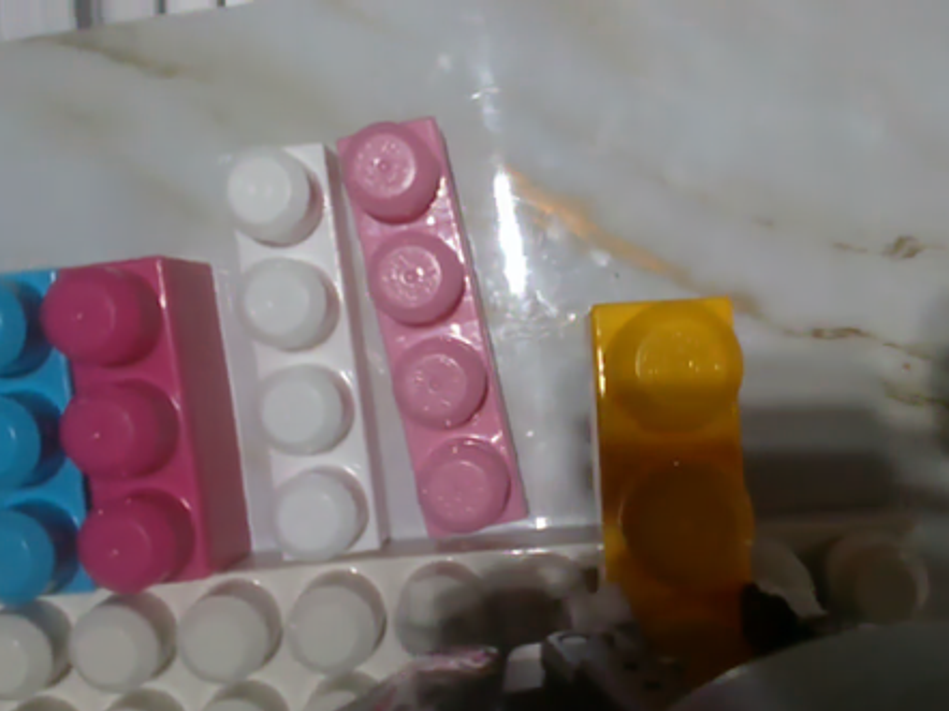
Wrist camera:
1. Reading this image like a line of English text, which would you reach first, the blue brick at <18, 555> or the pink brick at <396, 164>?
the blue brick
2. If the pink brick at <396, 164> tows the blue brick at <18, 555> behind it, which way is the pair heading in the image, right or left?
right
